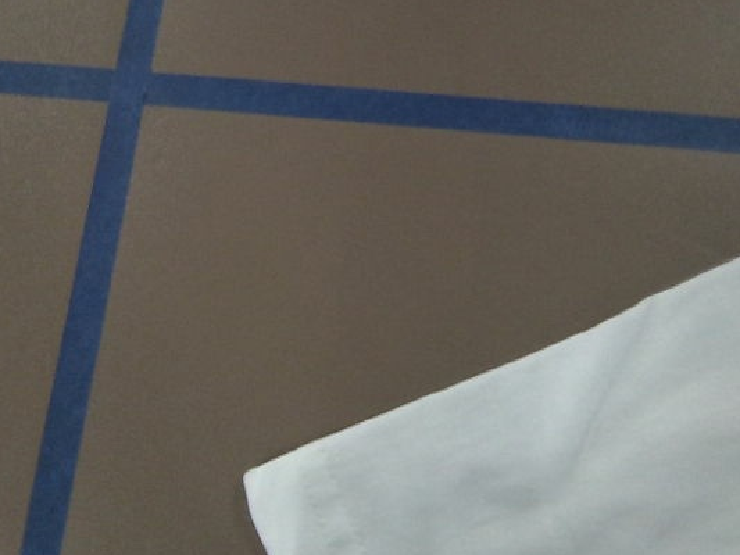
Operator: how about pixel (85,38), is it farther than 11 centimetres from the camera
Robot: yes
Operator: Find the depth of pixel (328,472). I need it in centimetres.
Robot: 15.2 centimetres
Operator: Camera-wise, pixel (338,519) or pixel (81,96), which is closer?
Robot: pixel (338,519)
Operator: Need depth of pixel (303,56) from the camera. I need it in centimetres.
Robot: 17.6 centimetres
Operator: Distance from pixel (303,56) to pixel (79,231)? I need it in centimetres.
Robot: 7.6 centimetres
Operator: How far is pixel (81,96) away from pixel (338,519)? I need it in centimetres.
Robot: 13.0 centimetres
